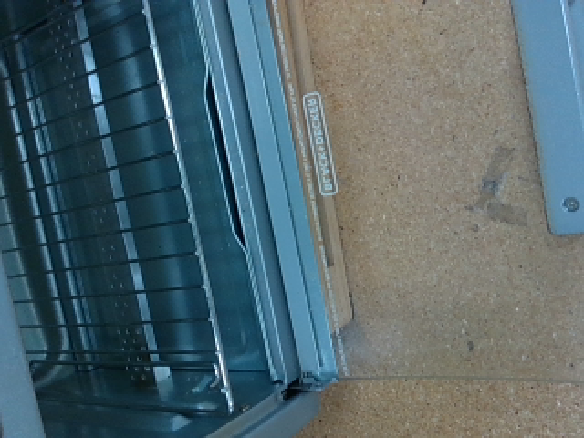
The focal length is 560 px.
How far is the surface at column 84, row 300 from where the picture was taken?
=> It's about 44.2 centimeters away.
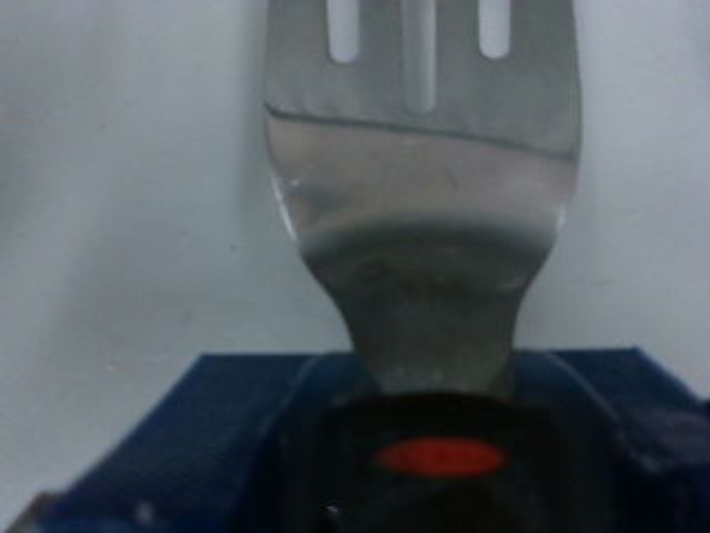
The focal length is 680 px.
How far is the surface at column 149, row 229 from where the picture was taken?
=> It's about 14.2 centimeters away.
